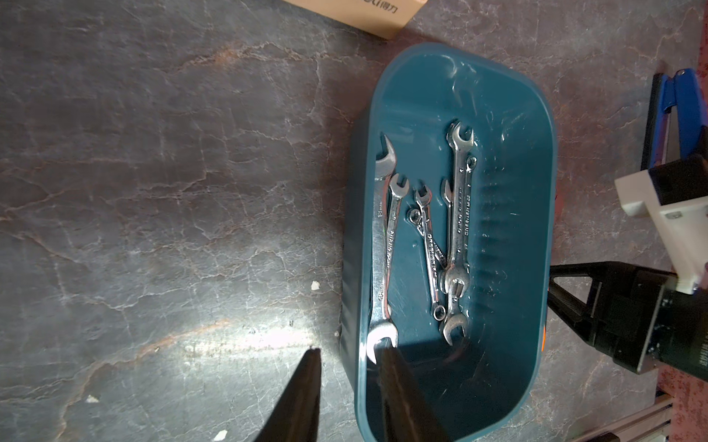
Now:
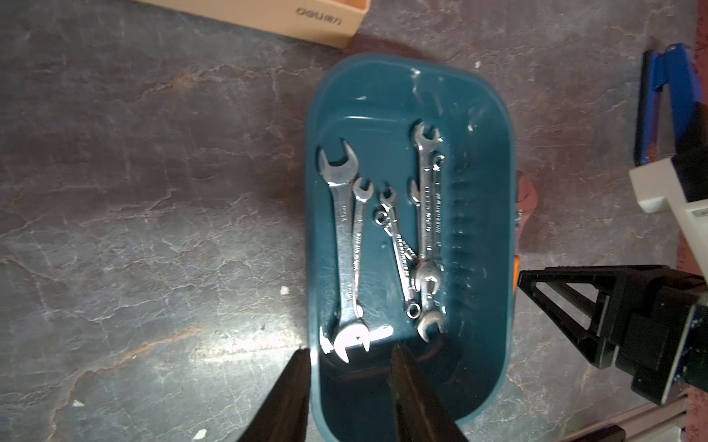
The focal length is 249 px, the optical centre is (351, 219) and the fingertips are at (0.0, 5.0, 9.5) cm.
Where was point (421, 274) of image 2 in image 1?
[450, 276]
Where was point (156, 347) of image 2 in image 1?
[180, 340]
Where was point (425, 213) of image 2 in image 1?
[457, 214]
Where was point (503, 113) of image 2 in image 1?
[547, 117]
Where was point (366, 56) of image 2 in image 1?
[429, 47]
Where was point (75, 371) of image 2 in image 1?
[92, 364]
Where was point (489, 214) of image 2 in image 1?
[521, 218]
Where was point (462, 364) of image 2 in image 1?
[484, 369]
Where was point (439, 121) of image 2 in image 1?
[474, 123]
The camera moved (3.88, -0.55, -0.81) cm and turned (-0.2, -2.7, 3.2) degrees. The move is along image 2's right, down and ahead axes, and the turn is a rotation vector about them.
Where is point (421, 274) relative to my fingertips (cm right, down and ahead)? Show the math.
In image 1: (450, 276)
Lens distortion: small
Corrected for the turn = (450, 276) rotated by (0.2, 2.7, -3.2) degrees = (467, 270)
Disparity in x = 467 - 421 = 46 px
Pixels from centre = 467 - 351 = 116 px
Depth = (focal length * move right - pixels from centre * move ahead) / disparity = (249 * 3.88 - 116 * (-0.81)) / 46 = (966.12 - (-93.96)) / 46 = 1060.08 / 46 = 23.0 cm
Right of the camera ~ 6.5 cm
Down from the camera ~ 4.8 cm
From the fingertips = (right, down, depth) - fingertips = (6.5, 4.8, 23.0) - (0.0, 5.0, 9.5) = (6.5, -0.2, 13.5) cm
Would the fingertips close on that exact spot? no
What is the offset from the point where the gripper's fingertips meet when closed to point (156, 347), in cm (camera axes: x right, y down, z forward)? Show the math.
In image 1: (180, 340)
Lens distortion: small
Corrected for the turn = (180, 340) rotated by (0.2, 2.7, -3.2) degrees = (204, 344)
Disparity in x = 204 - 156 = 48 px
Pixels from centre = 204 - 351 = -147 px
Depth = (focal length * move right - pixels from centre * move ahead) / disparity = (249 * 3.88 - (-147) * (-0.81)) / 48 = (966.12 - 119.07) / 48 = 847.05 / 48 = 17.6 cm
Right of the camera ~ -13.9 cm
Down from the camera ~ 8.6 cm
From the fingertips = (right, down, depth) - fingertips = (-13.9, 8.6, 17.6) - (0.0, 5.0, 9.5) = (-13.9, 3.6, 8.1) cm
Would the fingertips close on that exact spot? no
